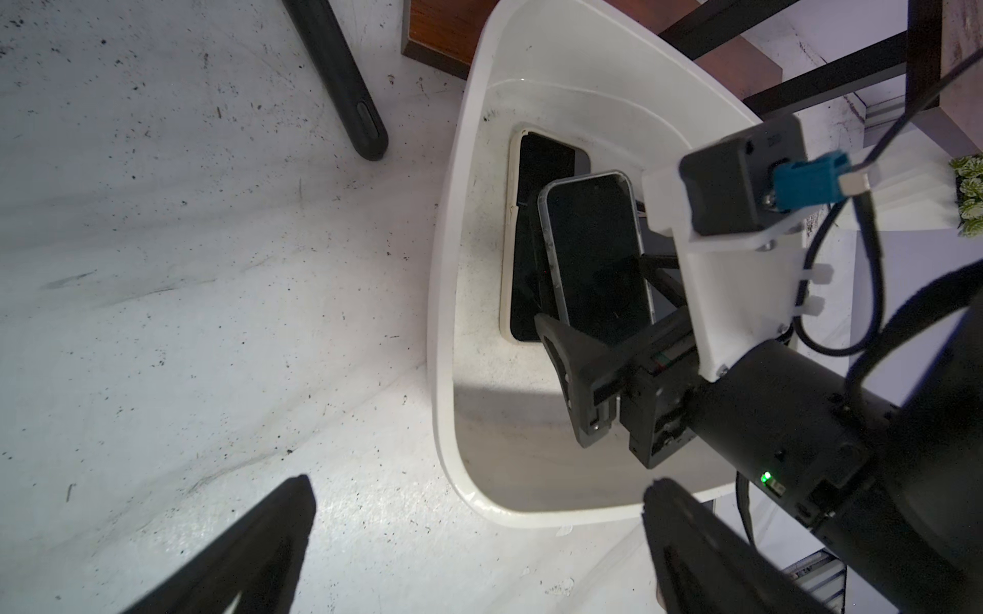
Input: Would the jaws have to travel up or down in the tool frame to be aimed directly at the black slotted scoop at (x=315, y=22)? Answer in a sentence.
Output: In the end effector's frame, the vertical direction toward the black slotted scoop at (x=315, y=22) is up.
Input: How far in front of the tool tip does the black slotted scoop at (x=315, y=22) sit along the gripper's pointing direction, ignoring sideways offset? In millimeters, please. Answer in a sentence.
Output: Projected onto the approach axis, the distance from the fingertips to the black slotted scoop at (x=315, y=22) comes to 169 millimeters.
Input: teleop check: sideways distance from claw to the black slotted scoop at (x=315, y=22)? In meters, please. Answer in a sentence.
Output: The left/right gap between the gripper fingers and the black slotted scoop at (x=315, y=22) measures 0.091 meters to the left.
